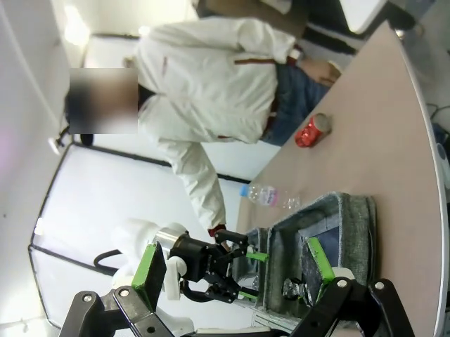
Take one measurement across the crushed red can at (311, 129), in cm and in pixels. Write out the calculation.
Actual size ≈ 4.6 cm
Edge pixels: (307, 124), (319, 138)
Size in the image = √((319 − 307)² + (138 − 124)²) = 18 px
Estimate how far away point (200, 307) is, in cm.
151.4
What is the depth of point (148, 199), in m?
1.765
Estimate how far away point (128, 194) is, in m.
1.739
